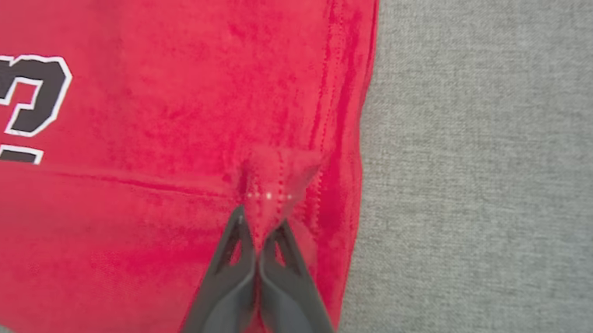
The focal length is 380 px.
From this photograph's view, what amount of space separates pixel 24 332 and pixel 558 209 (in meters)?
0.204

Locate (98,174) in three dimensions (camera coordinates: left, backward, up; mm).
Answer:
(82, -148, -3)

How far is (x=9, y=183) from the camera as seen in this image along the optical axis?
0.151 meters

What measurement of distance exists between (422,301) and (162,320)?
90 millimetres

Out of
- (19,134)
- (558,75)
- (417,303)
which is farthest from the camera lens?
(19,134)

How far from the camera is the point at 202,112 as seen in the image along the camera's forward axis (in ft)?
0.514

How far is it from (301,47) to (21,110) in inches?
5.59

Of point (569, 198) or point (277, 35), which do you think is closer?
point (569, 198)

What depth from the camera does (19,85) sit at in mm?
181

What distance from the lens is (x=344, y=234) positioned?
0.437 feet

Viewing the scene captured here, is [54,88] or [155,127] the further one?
[54,88]

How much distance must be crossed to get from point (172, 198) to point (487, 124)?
11.7 centimetres

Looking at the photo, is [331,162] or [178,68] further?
[178,68]

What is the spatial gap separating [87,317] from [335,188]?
107 mm

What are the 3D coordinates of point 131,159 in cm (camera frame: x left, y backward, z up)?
(6.9, -15.2, 0.3)

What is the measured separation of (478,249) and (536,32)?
8.6 cm

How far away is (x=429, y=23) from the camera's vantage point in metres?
0.163

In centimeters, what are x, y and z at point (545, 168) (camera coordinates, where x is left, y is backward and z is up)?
(-8.2, -13.8, -0.1)

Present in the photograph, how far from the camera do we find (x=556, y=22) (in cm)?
15.7

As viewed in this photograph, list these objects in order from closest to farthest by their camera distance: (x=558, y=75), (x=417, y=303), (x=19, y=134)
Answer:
(x=417, y=303)
(x=558, y=75)
(x=19, y=134)

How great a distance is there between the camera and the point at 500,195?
0.137 m

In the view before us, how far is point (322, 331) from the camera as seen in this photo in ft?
0.217

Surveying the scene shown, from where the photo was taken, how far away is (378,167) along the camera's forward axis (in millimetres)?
145
